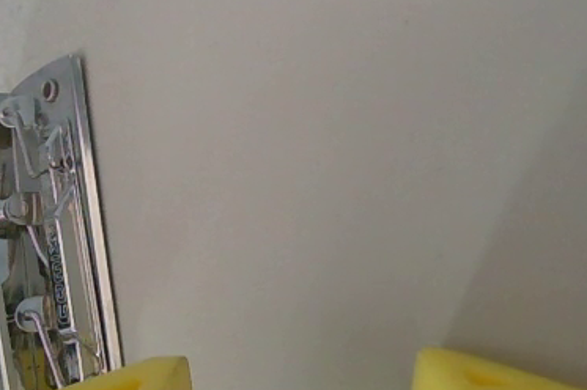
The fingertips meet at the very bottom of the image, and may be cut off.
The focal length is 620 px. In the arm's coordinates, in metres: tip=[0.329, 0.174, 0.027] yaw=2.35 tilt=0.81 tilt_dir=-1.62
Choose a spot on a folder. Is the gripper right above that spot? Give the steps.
Folder: at (343, 8)
Spot straight below the gripper: (341, 369)
Gap right in the picture ~ 0.003 m
Gap up in the picture ~ 0.060 m
Picture right, in the arm's axes = (cos(yaw), sin(yaw)) = (cos(2.35), sin(2.35)) = (-0.703, 0.711)
Picture up, in the arm's axes = (-sin(yaw), cos(yaw)) = (-0.711, -0.703)
Move = gap right * picture right + gap up * picture up = 0.003 * (-0.703, 0.711) + 0.060 * (-0.711, -0.703) = (-0.045, -0.040) m
New position = tip + move = (0.329, 0.174) + (-0.045, -0.040) = (0.284, 0.134) m
Distance to move = sqrt((-0.045)**2 + (-0.040)**2) = 0.060 m
Lined up (within 0.02 m)? 0.060 >= 0.02, so no
